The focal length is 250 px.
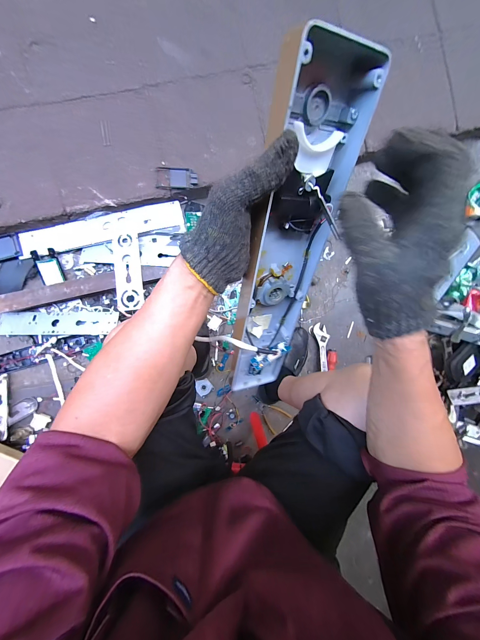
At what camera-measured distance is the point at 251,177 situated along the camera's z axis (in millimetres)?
189

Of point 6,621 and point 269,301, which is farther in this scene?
point 269,301

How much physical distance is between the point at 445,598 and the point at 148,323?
339mm

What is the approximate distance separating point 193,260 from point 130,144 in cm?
74.0

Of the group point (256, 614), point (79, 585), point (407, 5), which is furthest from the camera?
point (407, 5)

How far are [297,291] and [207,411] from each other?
1.921 feet

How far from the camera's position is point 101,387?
0.22m

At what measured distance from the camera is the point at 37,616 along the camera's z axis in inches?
5.31

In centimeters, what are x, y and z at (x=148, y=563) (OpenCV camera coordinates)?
(-6.8, 18.0, 18.4)

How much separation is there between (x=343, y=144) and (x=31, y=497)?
37.4 centimetres

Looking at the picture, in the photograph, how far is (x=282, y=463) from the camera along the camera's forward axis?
0.43 m

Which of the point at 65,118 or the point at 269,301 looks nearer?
the point at 269,301

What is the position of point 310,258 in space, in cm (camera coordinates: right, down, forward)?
(8.3, -7.3, 29.1)

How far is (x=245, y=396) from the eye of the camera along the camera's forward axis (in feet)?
2.56

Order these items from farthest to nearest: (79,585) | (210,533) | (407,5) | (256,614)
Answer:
1. (407,5)
2. (210,533)
3. (256,614)
4. (79,585)

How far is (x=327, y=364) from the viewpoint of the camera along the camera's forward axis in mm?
800

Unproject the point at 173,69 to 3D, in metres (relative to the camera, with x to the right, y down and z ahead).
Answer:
(-0.204, -0.771, 0.765)

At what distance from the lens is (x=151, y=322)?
0.23 metres

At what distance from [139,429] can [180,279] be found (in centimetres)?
15.2

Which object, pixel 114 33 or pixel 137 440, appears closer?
pixel 137 440

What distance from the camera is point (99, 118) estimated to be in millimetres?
743

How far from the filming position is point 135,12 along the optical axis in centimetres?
76.4

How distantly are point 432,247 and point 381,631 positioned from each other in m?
0.28
